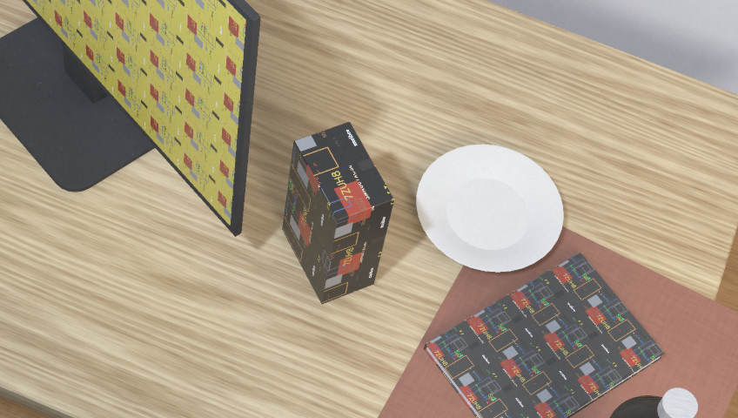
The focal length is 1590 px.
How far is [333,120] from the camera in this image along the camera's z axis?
180.9 centimetres

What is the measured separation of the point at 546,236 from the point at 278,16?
419 mm

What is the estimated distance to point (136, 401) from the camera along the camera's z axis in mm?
1604

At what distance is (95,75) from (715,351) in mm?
725

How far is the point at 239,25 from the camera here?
4.400ft

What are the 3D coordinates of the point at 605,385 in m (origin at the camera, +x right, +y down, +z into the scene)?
(0.246, 0.184, 1.658)

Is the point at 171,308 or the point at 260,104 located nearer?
the point at 171,308

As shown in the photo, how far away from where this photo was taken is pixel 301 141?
5.180ft

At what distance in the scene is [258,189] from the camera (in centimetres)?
175.0

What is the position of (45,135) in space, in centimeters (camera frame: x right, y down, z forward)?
(-35.4, -8.1, 174.3)

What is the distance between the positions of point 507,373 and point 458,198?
0.221 m

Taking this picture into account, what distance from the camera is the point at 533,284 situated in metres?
1.711

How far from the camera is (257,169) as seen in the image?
69.43 inches

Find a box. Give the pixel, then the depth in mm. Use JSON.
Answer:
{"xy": [336, 212], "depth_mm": 1541}

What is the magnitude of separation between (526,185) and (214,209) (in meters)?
0.369

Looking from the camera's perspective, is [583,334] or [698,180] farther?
[698,180]

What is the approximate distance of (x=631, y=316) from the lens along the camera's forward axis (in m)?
1.704
